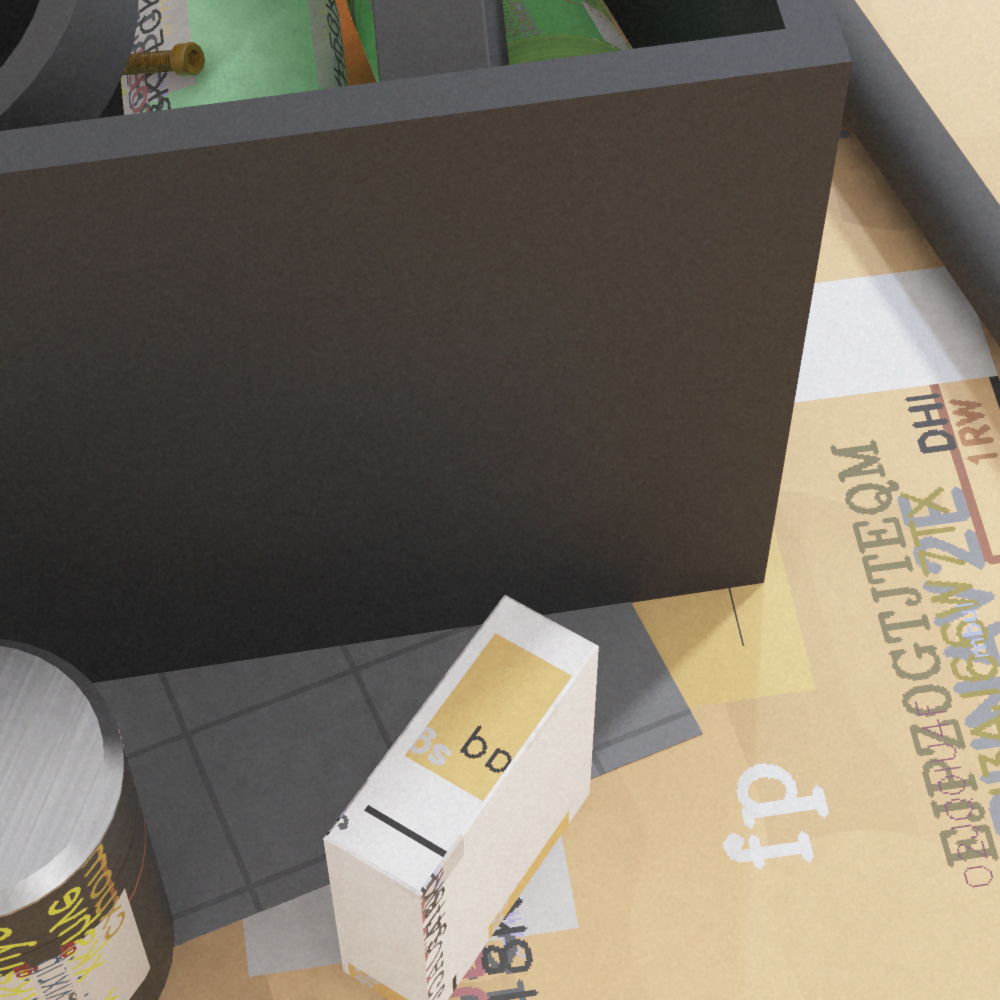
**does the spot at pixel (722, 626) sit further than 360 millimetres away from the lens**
yes

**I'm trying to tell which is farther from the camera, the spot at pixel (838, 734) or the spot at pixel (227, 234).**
the spot at pixel (838, 734)

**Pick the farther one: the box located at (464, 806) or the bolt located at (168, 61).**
the bolt

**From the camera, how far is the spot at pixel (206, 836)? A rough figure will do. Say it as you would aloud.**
six hundred seventy millimetres

